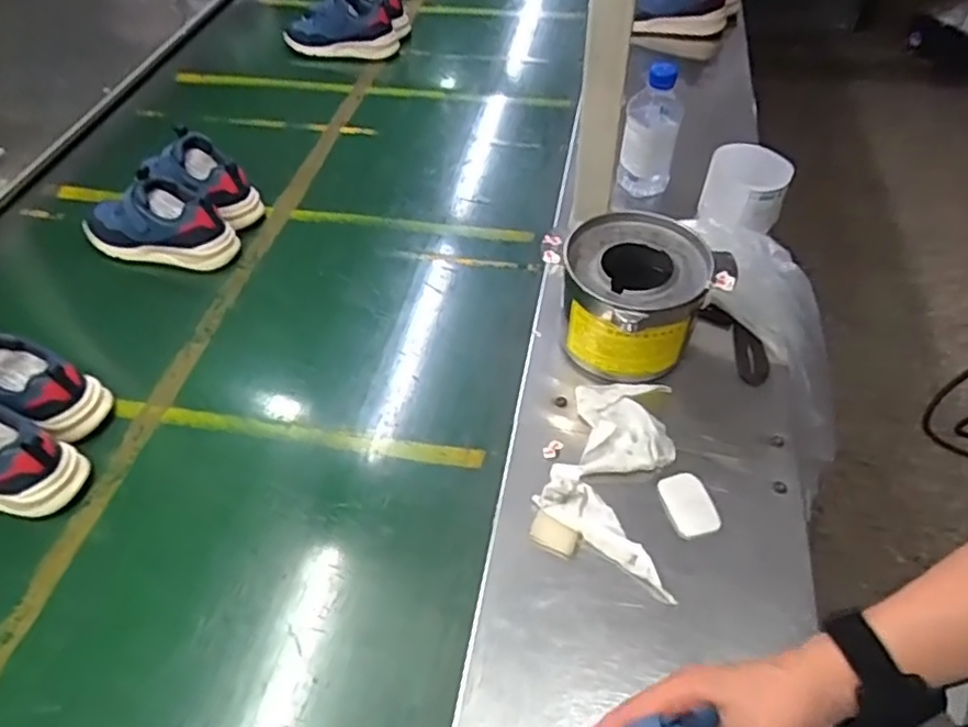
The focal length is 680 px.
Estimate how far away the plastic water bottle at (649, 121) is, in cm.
87.7
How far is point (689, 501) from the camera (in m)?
0.601
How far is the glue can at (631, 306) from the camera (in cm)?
69.1
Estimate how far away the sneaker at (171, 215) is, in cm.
84.6
